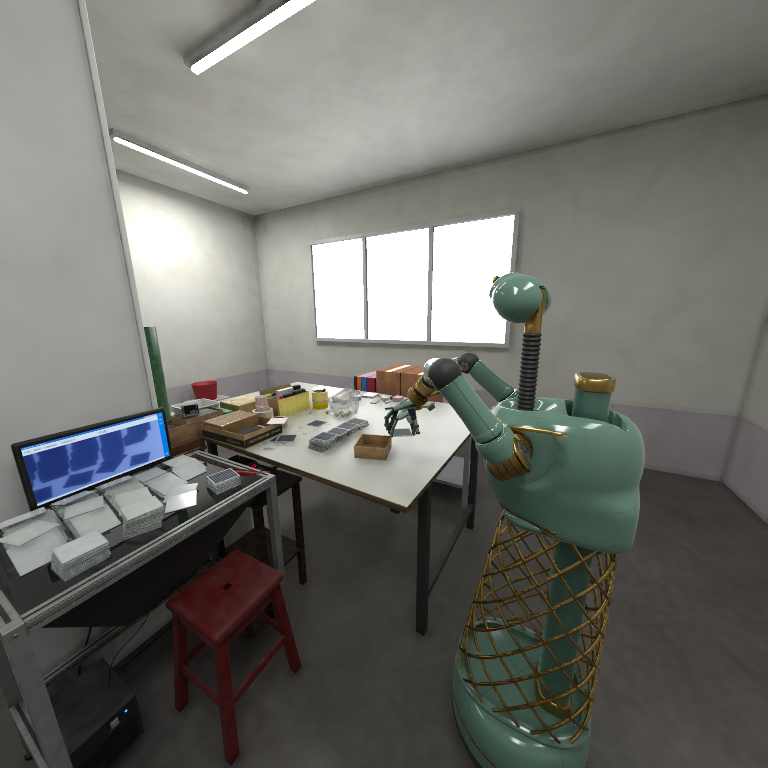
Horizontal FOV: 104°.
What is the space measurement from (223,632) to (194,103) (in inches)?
114.56

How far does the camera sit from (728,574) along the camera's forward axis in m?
1.549

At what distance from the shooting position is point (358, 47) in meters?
1.580

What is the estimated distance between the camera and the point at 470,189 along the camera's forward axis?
2842mm

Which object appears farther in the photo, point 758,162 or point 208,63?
point 758,162

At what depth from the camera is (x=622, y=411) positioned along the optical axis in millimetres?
2620

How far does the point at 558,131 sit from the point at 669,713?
3.350m

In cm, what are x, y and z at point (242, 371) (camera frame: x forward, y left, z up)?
(423.1, 199.7, 17.6)

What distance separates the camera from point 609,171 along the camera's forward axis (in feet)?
7.746

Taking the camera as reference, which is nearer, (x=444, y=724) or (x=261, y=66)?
(x=444, y=724)

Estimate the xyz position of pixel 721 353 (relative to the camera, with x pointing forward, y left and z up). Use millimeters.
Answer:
(2267, -2552, 231)

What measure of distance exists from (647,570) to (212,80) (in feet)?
12.127

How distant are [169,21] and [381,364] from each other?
2868mm

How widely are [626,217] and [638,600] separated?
2.622m

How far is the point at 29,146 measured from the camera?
33.72 inches

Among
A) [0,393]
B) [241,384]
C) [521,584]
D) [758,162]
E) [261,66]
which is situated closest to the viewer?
[0,393]

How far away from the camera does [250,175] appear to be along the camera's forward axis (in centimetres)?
298.8

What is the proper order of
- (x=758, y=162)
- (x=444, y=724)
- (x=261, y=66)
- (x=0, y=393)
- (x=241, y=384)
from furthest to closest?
(x=241, y=384) → (x=758, y=162) → (x=261, y=66) → (x=444, y=724) → (x=0, y=393)

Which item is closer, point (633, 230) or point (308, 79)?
point (308, 79)

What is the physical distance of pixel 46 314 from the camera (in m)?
0.916

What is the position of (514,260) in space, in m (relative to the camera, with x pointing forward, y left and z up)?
(2.743, -1.194, 1.130)

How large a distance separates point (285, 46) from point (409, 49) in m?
0.652

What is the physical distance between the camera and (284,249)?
402.3 centimetres
